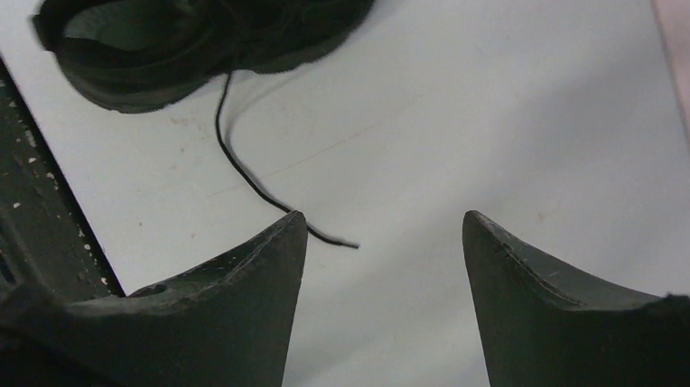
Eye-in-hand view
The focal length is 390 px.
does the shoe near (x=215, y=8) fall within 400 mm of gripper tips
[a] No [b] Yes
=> [b]
